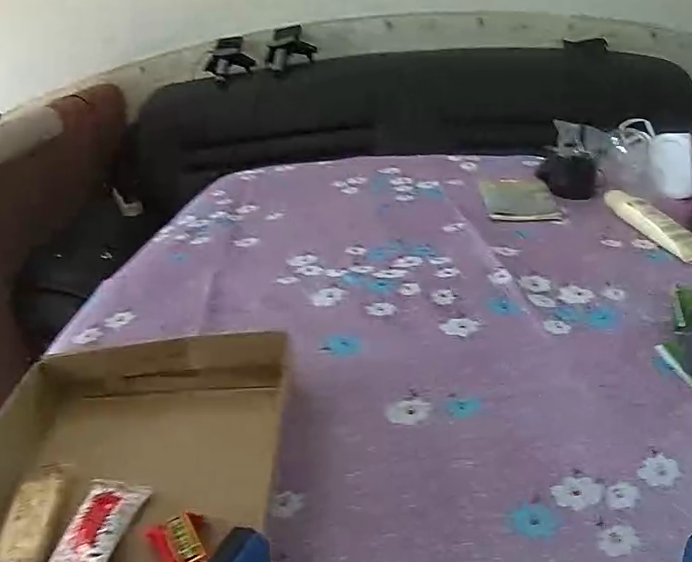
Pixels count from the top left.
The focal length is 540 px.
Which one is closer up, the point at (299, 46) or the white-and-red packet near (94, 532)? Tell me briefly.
Closer: the white-and-red packet near (94, 532)
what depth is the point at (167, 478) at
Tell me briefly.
Its depth is about 0.274m.
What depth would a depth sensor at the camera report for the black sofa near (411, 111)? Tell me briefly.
The depth is 1.464m.
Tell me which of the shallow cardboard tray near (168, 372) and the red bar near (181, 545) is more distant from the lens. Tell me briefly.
The shallow cardboard tray is farther.
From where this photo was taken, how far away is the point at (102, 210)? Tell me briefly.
Looks like 1.513m.
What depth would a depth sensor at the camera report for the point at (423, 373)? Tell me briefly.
Approximately 0.329m.
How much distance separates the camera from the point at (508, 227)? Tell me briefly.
Looks like 0.513m.
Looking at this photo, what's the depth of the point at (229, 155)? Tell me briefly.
1.545m.
